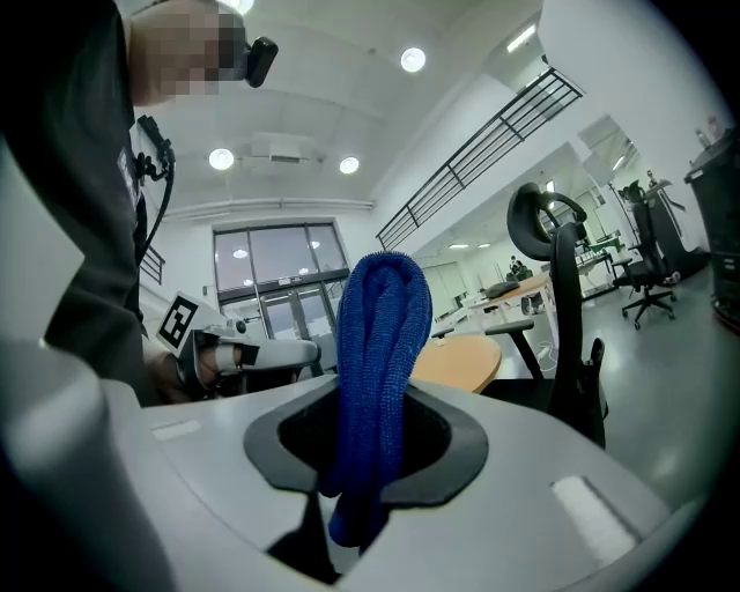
- what depth is the surface at column 243, row 317 at
I need it in m. Round it.
- about 3.5 m
- What is the depth value of the surface at column 452, row 367, in m? Round it.
- about 0.7 m
- How much distance separates the camera from the surface at column 311, row 197, in m? Round it.
- about 4.7 m
- Estimate the camera's range to the surface at column 423, row 246. I need it in m. Round it.
- about 4.4 m
- Guess how far the surface at column 319, row 298 is from the lens. I need it in m. Round it.
- about 4.5 m
- Between the surface at column 423, row 246 and the surface at column 294, row 275, how far is it, in m? Round it.
- about 3.5 m
